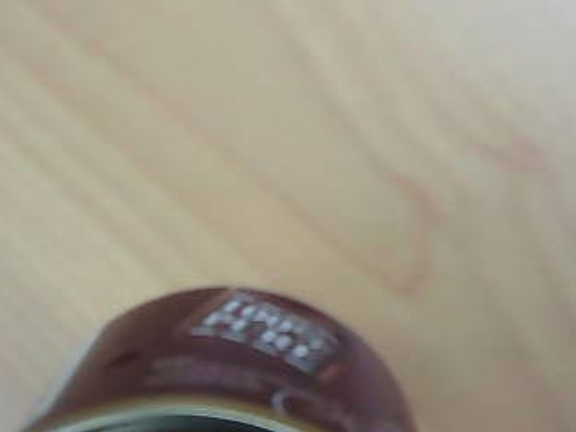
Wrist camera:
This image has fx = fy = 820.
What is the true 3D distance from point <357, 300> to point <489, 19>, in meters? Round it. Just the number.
0.07
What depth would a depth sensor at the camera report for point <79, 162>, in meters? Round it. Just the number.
0.17
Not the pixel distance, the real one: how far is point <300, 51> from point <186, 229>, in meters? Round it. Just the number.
0.04
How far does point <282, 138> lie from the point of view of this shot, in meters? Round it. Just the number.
0.17
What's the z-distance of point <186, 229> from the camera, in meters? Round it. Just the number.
0.17
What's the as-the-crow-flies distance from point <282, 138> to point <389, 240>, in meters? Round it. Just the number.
0.03
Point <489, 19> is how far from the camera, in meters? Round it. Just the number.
0.17
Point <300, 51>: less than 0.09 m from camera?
No.
